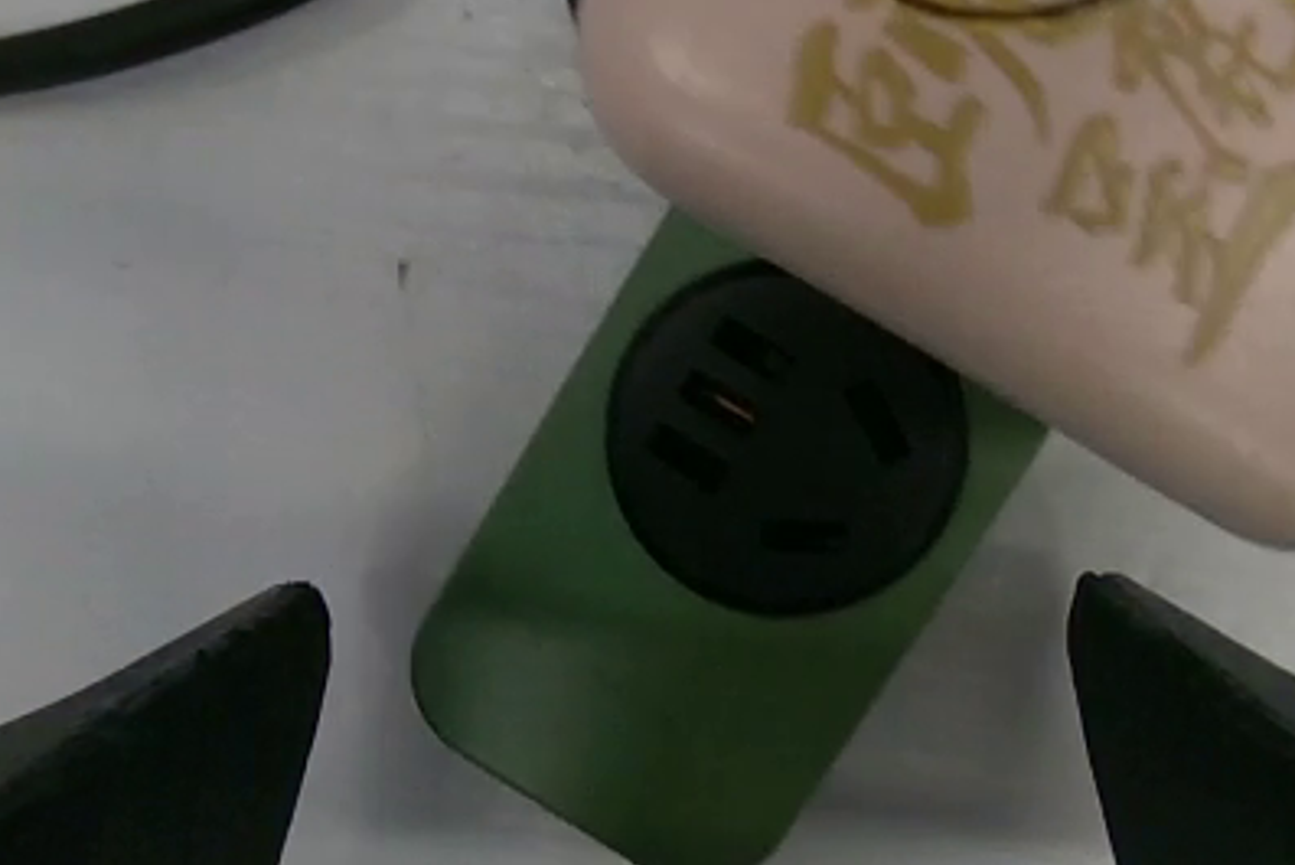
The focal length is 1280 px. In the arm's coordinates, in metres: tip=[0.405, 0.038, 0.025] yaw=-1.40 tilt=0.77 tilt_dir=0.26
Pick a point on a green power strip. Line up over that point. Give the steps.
Green power strip: pixel (673, 723)
Where the gripper would land: (701, 602)
Error right in the picture ≈ -0.001 m
Error up in the picture ≈ -0.009 m
Picture right, in the arm's axes = (cos(yaw), sin(yaw)) = (cos(-1.40), sin(-1.40)) = (0.170, -0.985)
Picture up, in the arm's axes = (-sin(yaw), cos(yaw)) = (0.985, 0.170)
Move = error right * picture right + error up * picture up = -0.001 * (0.170, -0.985) + (-0.009) * (0.985, 0.170) = (-0.009, -0.001) m
Goal = tip + move = (0.405, 0.038) + (-0.009, -0.001) = (0.396, 0.037) m
Length of the move = sqrt((-0.009)^2 + (-0.001)^2) = 0.009 m
Already lined up (within 0.02 m)? 0.009 < 0.02, so yes
